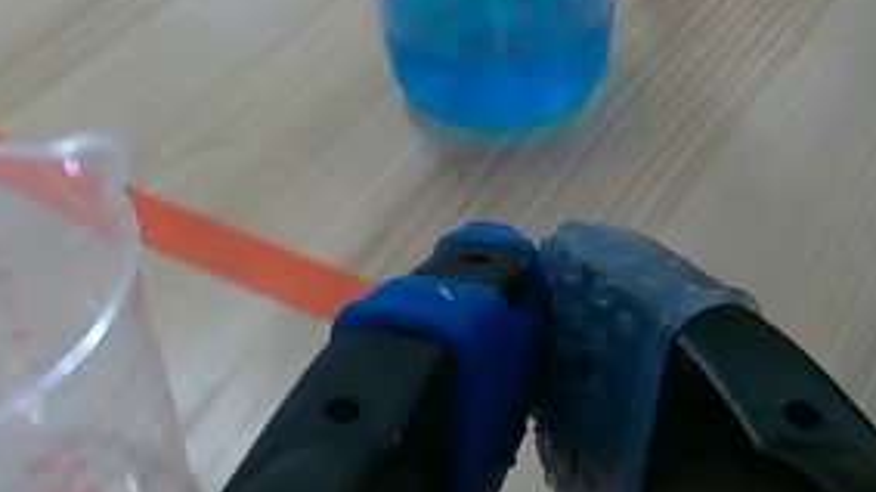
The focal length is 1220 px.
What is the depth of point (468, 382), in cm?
10.3
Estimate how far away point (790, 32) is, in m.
0.436
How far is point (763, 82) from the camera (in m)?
0.416
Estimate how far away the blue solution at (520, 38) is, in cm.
39.4
